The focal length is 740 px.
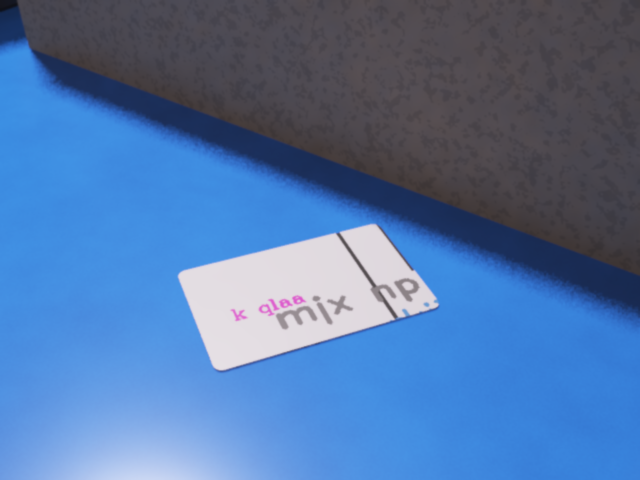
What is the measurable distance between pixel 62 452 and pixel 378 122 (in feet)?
0.60

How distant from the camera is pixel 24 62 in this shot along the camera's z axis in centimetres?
42.7

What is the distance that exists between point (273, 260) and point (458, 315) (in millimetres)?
75

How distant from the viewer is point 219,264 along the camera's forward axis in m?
0.29

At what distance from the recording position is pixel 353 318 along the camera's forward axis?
265 millimetres

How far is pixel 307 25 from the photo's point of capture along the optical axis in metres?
0.32

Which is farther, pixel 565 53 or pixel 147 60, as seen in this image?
pixel 147 60

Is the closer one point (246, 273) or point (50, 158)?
point (246, 273)

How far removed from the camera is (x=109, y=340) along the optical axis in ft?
0.84

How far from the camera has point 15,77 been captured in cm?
41.2

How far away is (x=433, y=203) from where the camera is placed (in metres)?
0.32

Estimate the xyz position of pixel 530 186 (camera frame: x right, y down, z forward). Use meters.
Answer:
(0.084, -0.021, 0.294)

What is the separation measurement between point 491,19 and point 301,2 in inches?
3.35

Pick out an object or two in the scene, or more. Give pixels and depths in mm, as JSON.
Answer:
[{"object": "card", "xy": [302, 295], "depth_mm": 274}]

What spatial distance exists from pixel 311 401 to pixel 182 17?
0.21 metres

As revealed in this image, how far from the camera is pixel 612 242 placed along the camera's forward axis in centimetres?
28.6

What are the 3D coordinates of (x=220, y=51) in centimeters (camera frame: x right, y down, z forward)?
(-4.8, -9.0, 35.3)

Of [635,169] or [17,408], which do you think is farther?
[635,169]
